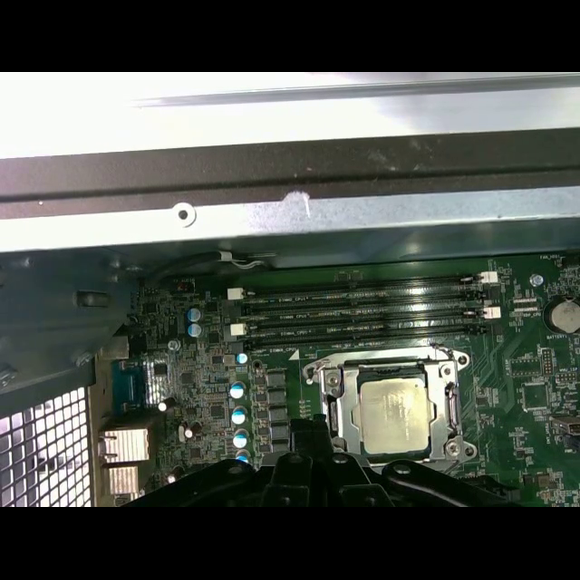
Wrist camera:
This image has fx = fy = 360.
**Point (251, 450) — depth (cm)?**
About 21.5 cm from the camera.

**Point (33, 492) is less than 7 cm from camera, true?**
no

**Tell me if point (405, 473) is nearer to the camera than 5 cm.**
no

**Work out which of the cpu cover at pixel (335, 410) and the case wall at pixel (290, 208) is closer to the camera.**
The case wall is in front.

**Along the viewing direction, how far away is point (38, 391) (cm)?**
The camera is 14.5 cm from point (38, 391).

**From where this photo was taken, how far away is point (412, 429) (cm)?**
Roughly 21.1 cm from the viewpoint.

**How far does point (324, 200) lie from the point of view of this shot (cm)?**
Looks like 7.2 cm.

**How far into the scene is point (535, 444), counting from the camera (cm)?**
I'd estimate 22.0 cm.

